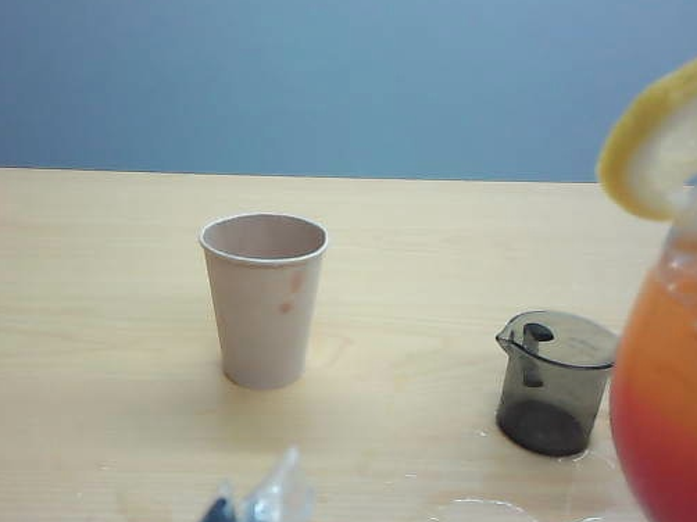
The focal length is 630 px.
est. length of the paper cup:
112 millimeters
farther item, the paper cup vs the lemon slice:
the paper cup
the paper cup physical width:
60 millimeters
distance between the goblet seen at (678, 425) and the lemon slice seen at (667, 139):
66 millimeters
